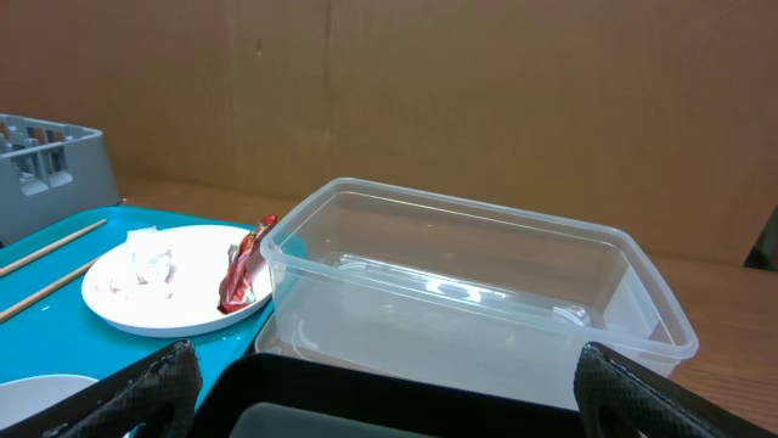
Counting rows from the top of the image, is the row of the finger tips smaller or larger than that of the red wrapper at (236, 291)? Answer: Larger
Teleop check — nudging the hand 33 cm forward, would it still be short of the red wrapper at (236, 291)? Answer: No
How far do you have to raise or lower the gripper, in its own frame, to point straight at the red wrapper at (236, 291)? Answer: 15.7 cm down
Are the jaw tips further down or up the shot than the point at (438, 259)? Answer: Down
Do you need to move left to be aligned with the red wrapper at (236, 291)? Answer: Yes
